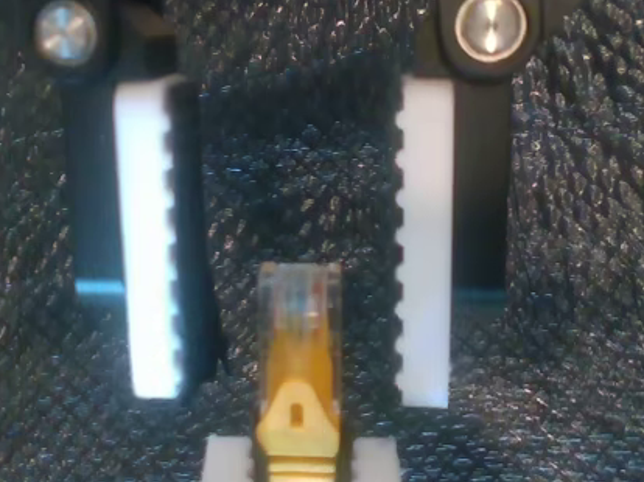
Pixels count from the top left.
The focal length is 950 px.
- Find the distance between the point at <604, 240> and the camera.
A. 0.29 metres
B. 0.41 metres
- B
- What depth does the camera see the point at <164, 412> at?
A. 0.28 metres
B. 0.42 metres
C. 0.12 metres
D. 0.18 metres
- B
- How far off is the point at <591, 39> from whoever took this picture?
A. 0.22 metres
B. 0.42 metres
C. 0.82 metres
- B
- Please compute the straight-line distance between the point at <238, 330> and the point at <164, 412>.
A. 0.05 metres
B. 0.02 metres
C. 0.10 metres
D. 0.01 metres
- A
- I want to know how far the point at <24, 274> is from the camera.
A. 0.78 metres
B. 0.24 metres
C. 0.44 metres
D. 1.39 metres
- C
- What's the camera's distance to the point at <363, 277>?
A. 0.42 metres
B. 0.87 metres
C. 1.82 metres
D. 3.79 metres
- A
